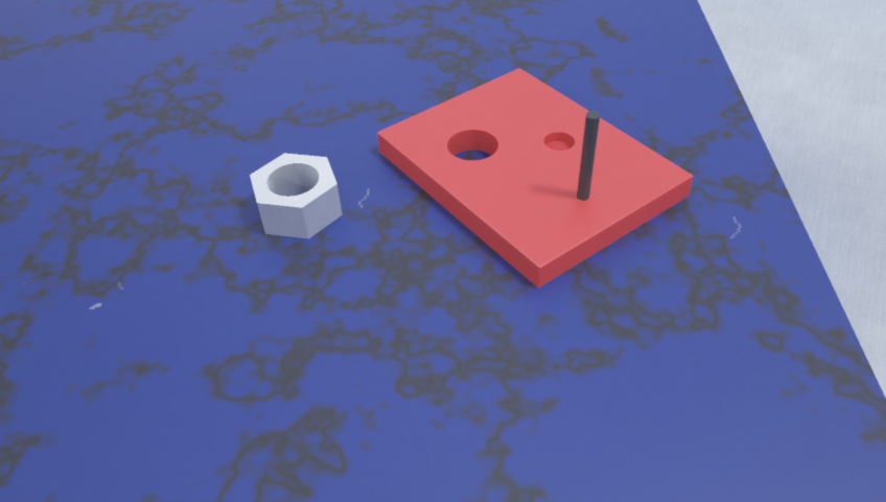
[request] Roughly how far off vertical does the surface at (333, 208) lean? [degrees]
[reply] around 0 deg
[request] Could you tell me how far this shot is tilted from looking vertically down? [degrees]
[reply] around 46 deg
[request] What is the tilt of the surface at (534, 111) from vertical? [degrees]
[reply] around 90 deg
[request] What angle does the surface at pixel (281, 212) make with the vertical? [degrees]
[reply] around 0 deg
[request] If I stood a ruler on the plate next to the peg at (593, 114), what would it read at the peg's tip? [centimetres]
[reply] around 3 centimeters
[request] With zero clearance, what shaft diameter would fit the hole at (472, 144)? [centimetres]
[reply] around 2 centimeters
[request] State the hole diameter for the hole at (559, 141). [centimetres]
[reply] around 1 centimeter
